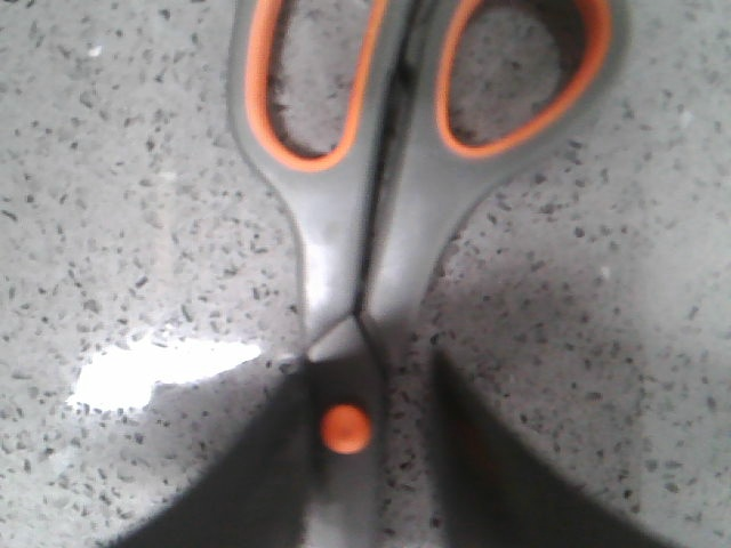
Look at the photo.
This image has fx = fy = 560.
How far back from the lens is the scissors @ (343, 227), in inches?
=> Depth: 4.5 in.
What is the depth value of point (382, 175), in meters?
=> Somewhere near 0.116 m.
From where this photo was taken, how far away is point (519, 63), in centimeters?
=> The camera is 12.1 cm from point (519, 63).
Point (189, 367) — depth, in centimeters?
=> Roughly 12.5 cm from the viewpoint.
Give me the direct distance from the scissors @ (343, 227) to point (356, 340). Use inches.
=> 0.9 in or so.
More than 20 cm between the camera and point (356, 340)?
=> no
